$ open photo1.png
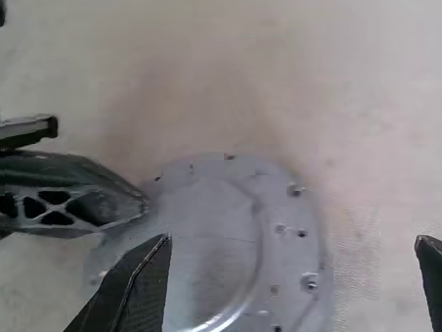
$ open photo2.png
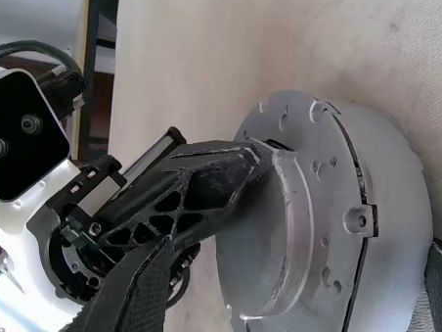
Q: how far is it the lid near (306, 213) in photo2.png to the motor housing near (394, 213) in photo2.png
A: 2.3cm.
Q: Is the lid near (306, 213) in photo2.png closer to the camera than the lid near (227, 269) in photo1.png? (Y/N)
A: Y.
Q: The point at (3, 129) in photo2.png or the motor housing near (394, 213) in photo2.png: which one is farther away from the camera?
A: The point at (3, 129) in photo2.png.
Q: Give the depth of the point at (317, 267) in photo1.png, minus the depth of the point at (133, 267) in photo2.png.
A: 5.7cm.
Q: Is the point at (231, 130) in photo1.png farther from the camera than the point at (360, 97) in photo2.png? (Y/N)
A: Y.
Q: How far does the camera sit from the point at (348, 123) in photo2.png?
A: 9.8cm.
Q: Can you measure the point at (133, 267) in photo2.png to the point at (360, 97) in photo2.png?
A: 10.3cm.
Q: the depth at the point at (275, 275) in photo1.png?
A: 13.6cm.
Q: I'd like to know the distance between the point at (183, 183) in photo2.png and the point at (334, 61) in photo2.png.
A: 8.6cm.
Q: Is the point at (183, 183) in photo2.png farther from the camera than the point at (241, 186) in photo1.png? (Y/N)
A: N.
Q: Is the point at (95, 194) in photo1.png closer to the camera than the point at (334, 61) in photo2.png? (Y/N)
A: Y.
